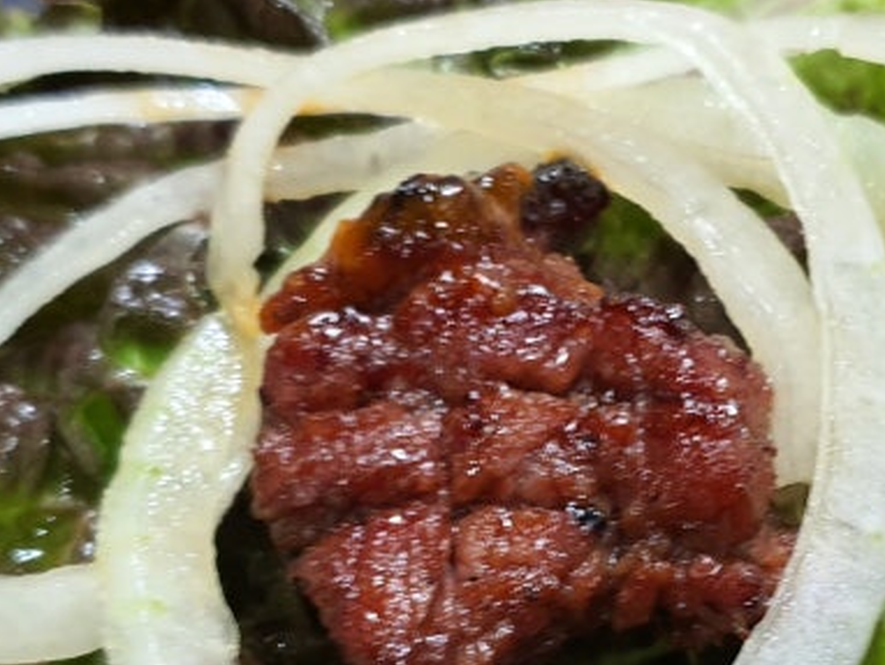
The marinated short rib meat less wide than 0.06 m? Reply YES or NO. -> YES
Guess how far the marinated short rib meat is from the lens. (Unit: m) Number only. -> 0.175
